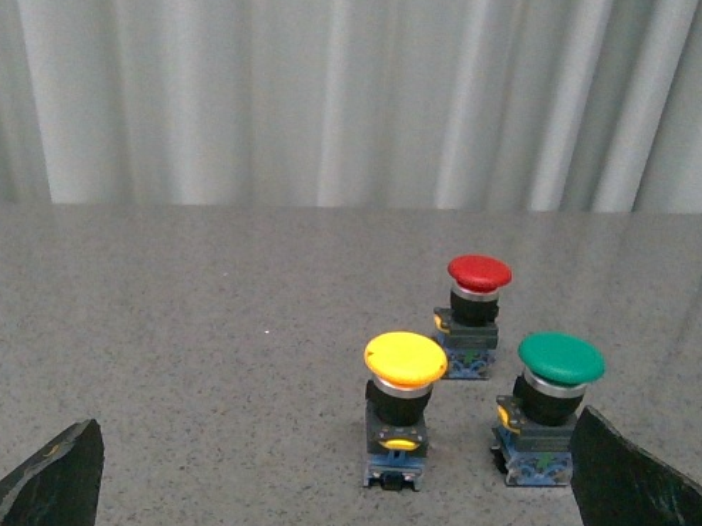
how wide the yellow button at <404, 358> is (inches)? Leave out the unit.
1.5
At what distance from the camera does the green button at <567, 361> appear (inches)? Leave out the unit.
10.3
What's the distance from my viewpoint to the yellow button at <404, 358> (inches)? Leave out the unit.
10.5
